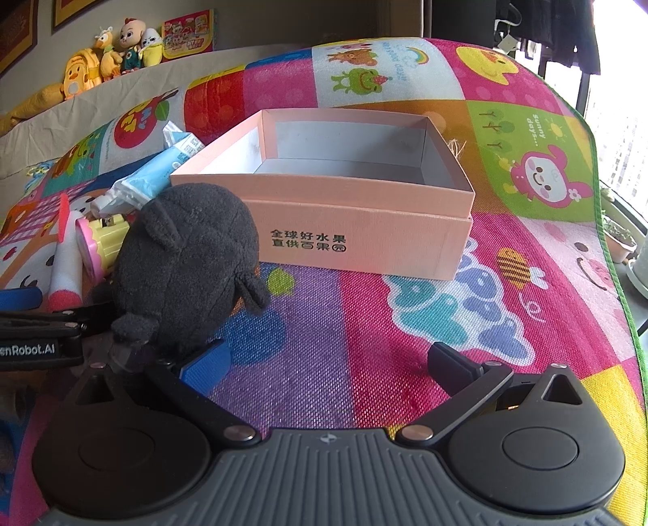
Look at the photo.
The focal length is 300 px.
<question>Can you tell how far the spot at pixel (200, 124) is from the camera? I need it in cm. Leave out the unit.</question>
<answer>37.4</answer>
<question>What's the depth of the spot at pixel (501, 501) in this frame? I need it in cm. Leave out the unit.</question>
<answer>3.3</answer>
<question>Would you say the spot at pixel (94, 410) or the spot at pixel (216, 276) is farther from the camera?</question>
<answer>spot at pixel (216, 276)</answer>
